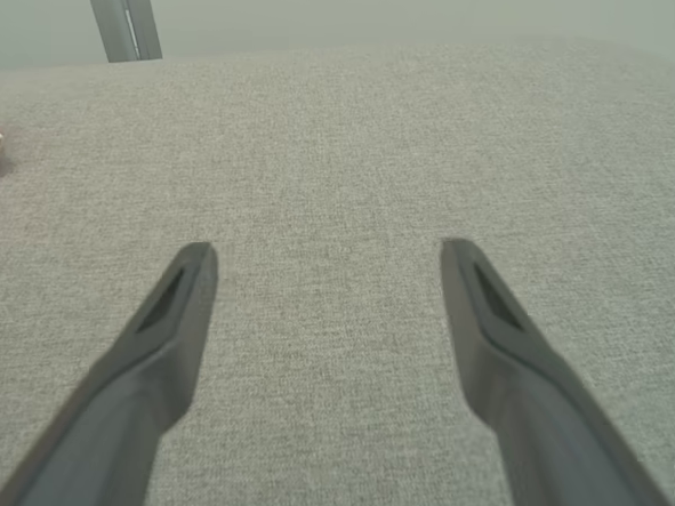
distance camera pixel (346, 175)
Reply in plain English. Pixel (346, 175) has a depth from the camera of 28.6 centimetres.
How far is pixel (93, 50) from where the picture was taken? Reply in plain English. Pixel (93, 50) lies at roughly 70.7 centimetres from the camera.
So how far away from us is pixel (227, 217) in this picture? Reply in plain English. From the look of it, pixel (227, 217) is 26.0 centimetres from the camera.
Find the distance between pixel (410, 312) and the camera. Reply in plain English. The z-distance from the camera to pixel (410, 312) is 22.1 centimetres.
Depth estimate for pixel (672, 281), please. Reply in plain English. In this image, the depth of pixel (672, 281) is roughly 23.7 centimetres.
Along the viewing direction, how far away is pixel (493, 478)? Reply in plain English. Pixel (493, 478) has a depth from the camera of 17.7 centimetres.
dist pixel (346, 175) to pixel (672, 281)? Reply in plain English. Pixel (346, 175) and pixel (672, 281) are 15.0 centimetres apart.
